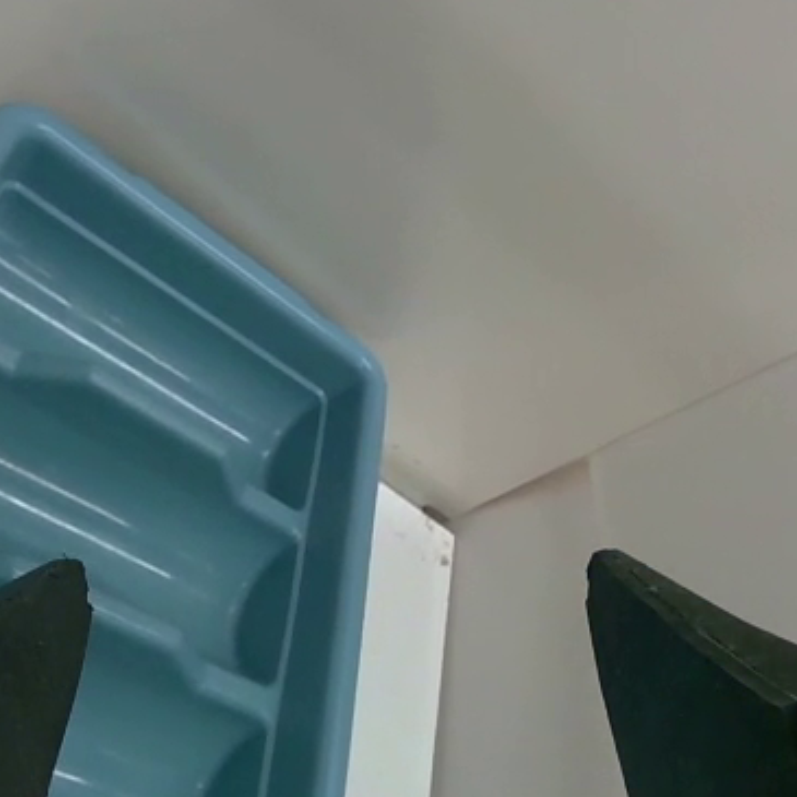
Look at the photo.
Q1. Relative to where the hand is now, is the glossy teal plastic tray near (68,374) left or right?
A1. left

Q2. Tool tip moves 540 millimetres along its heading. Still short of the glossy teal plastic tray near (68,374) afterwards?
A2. nope

